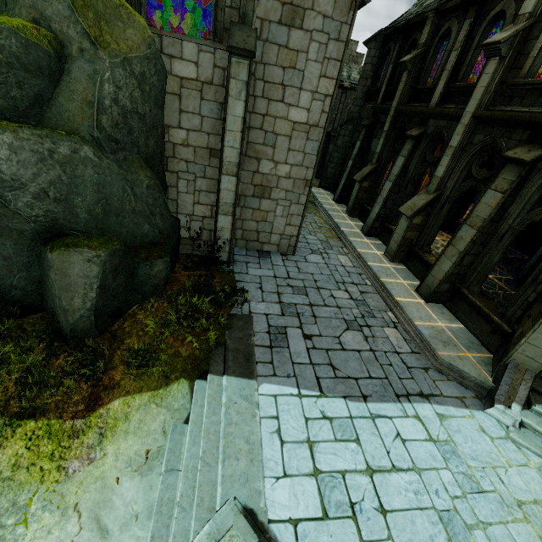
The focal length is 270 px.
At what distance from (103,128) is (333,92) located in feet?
20.6

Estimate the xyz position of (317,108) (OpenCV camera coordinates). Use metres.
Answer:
(1.40, -4.93, 8.24)

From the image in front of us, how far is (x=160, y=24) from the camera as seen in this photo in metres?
7.20

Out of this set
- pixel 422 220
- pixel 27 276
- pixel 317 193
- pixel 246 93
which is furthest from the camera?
pixel 317 193

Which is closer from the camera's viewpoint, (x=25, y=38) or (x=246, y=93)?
(x=25, y=38)

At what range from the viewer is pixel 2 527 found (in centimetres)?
376

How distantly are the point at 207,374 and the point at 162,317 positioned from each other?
1.63 metres

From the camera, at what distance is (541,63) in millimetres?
7242

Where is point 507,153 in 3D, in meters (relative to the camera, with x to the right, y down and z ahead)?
(6.26, -3.10, 7.16)

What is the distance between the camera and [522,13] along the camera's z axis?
7473 millimetres

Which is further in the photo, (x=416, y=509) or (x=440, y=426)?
(x=440, y=426)

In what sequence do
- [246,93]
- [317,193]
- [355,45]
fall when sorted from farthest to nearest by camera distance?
1. [355,45]
2. [317,193]
3. [246,93]

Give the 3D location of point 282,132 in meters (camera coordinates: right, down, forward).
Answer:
(0.36, -4.34, 8.49)

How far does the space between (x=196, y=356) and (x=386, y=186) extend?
10967 millimetres

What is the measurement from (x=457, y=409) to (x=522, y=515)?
180cm

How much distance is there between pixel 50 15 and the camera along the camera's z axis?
15.2 ft

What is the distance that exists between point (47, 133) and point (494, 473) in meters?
9.93

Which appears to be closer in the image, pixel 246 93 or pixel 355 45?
pixel 246 93

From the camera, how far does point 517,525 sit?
4.29 m

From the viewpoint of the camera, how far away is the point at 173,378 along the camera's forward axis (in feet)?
18.4

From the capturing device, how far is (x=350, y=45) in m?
26.3

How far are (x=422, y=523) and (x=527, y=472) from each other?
8.71ft

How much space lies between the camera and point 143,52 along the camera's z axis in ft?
17.5
